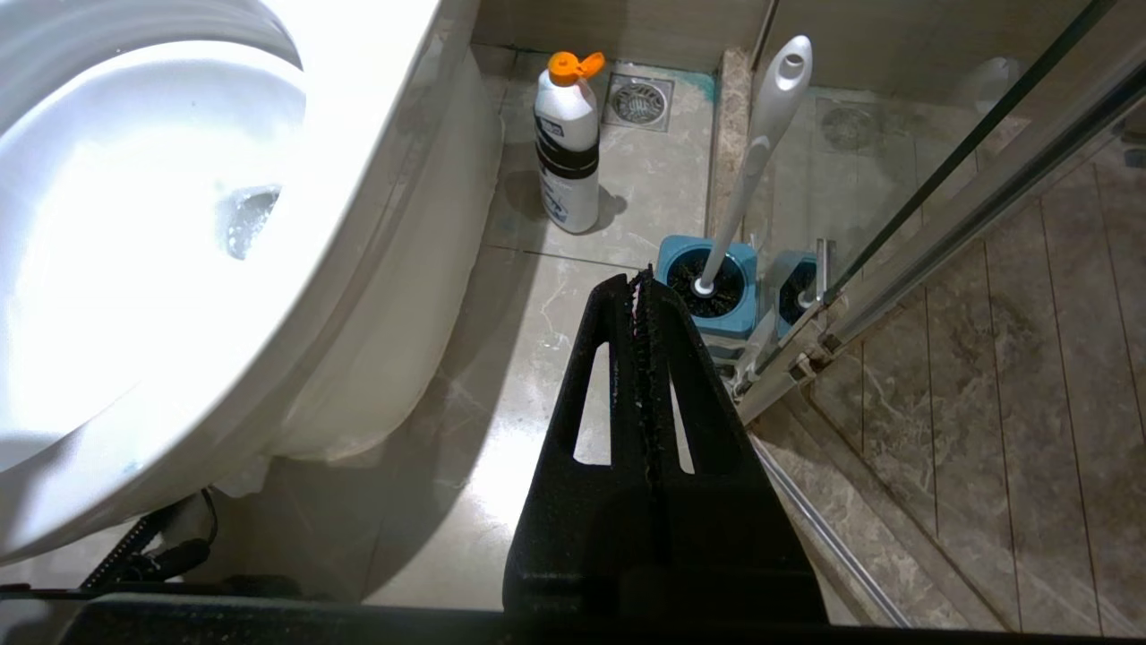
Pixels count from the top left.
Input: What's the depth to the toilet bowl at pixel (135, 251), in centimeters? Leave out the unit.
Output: 49.0
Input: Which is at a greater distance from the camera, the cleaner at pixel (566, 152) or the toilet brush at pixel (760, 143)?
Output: cleaner
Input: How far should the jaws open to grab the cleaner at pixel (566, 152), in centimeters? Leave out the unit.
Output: 6.9
